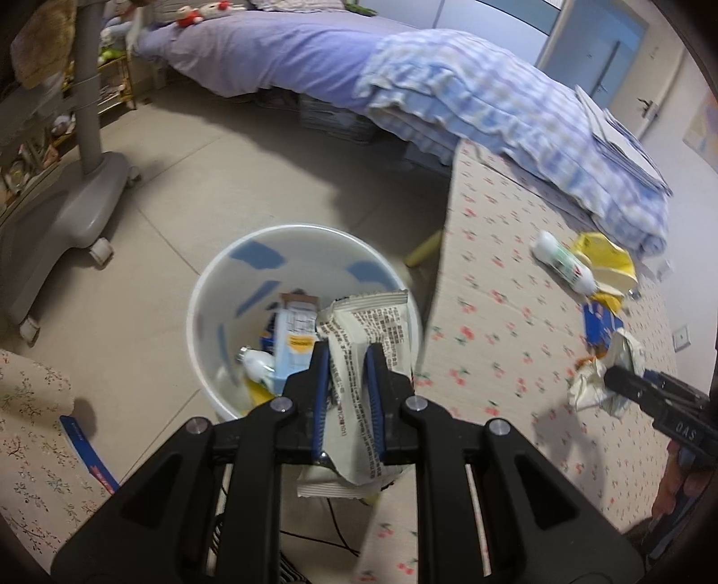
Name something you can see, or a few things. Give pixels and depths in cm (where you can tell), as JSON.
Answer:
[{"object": "white printed snack wrapper", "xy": [368, 332]}, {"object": "blue carton", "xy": [294, 341], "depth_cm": 27.7}, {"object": "open white trash bin", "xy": [210, 287], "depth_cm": 20.2}, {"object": "grey wheeled stand", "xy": [59, 210]}]

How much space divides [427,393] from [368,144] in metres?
0.890

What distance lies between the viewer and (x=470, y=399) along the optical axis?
186 millimetres

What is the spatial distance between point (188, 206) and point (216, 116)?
527 millimetres

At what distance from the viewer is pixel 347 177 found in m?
0.759

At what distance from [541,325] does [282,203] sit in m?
0.616

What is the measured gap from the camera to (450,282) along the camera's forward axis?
23.9 cm

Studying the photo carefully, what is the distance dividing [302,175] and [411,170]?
36.2 cm

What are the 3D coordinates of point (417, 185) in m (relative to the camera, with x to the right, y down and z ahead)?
(0.216, -0.305, 0.808)

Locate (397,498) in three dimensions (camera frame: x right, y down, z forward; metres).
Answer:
(0.033, 0.145, 0.141)

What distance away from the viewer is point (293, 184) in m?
0.707

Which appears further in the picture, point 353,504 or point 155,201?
point 155,201

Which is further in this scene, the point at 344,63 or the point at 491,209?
the point at 344,63

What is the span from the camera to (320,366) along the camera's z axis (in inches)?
3.85

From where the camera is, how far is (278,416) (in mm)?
70

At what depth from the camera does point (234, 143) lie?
0.768m

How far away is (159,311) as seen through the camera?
1.534 feet

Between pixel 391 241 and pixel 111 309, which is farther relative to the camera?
pixel 391 241
